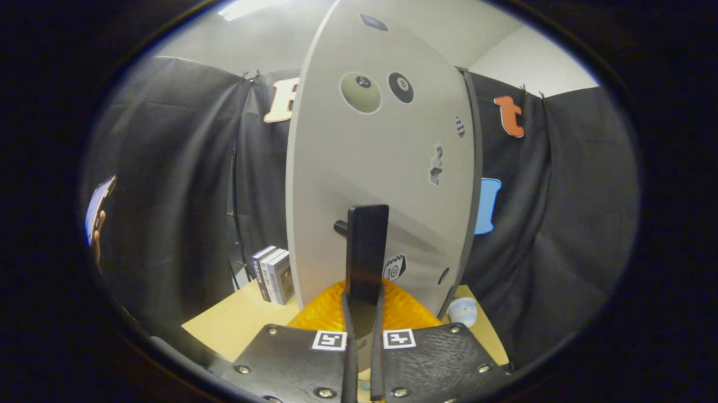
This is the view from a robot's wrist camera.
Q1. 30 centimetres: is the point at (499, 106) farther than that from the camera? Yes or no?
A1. Yes.

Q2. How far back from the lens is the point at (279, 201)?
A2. 73.0 centimetres.

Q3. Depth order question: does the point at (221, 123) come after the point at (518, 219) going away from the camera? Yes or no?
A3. No.

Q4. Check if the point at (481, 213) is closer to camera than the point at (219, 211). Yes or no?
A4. No.

